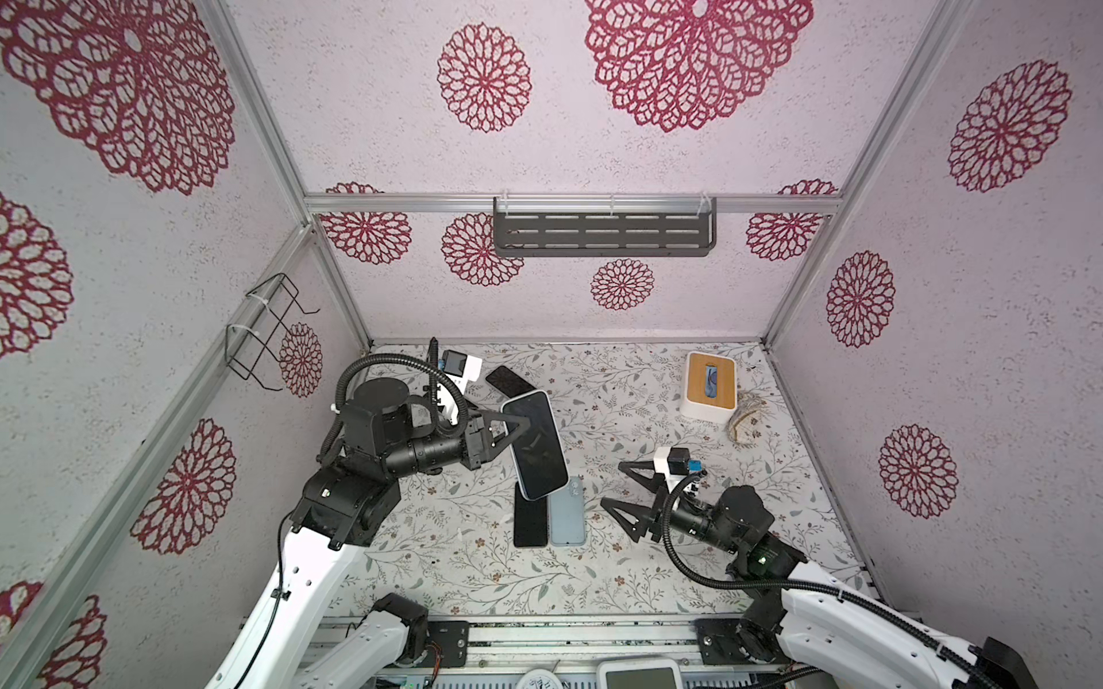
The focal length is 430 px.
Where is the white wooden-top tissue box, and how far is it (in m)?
(711, 380), 1.105 m
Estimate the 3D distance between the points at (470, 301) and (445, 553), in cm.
64.8
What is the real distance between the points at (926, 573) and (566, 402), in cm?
77.9
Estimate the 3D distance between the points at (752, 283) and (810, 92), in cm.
44.3
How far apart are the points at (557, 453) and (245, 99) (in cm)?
83.6
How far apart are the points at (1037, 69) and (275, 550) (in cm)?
112.8
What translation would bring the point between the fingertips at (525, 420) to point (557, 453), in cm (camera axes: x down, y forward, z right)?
5.0, 2.9, 4.5
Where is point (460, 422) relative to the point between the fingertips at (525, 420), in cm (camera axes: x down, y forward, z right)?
-0.5, -8.1, -7.3
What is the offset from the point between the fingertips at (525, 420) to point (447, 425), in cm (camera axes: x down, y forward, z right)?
0.0, -6.3, -9.3
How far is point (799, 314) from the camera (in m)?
1.16
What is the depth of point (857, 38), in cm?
74.0
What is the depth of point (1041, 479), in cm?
59.5
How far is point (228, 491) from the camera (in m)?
0.75
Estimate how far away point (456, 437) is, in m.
0.52
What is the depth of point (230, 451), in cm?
75.6
